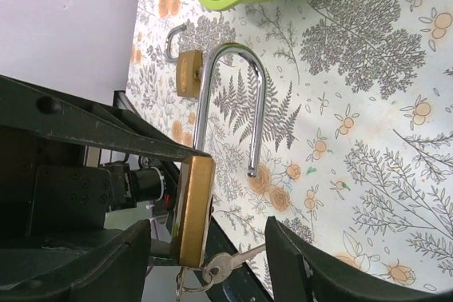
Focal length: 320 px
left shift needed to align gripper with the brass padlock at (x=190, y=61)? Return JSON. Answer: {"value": true}
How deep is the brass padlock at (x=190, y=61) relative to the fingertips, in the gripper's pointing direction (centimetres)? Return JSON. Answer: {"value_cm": 35.0}
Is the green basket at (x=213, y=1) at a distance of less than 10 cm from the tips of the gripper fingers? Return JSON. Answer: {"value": false}
